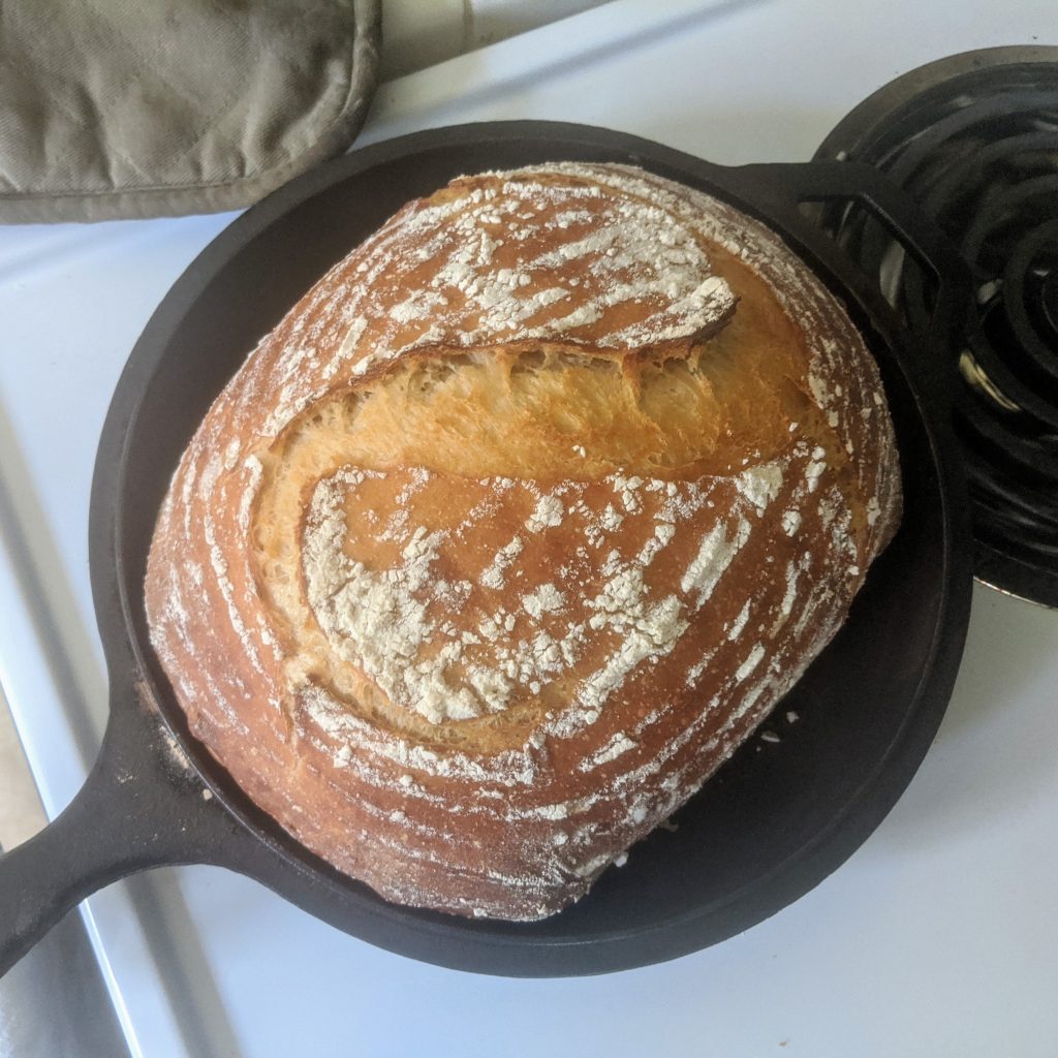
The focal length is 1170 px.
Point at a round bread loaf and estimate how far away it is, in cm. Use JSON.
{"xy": [522, 529], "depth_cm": 30.6}
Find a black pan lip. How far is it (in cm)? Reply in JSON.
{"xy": [445, 927], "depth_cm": 34.6}
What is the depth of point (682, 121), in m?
0.40
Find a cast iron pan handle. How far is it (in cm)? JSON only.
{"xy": [897, 223], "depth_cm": 35.9}
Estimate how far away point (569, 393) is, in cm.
31.1
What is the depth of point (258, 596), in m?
0.32
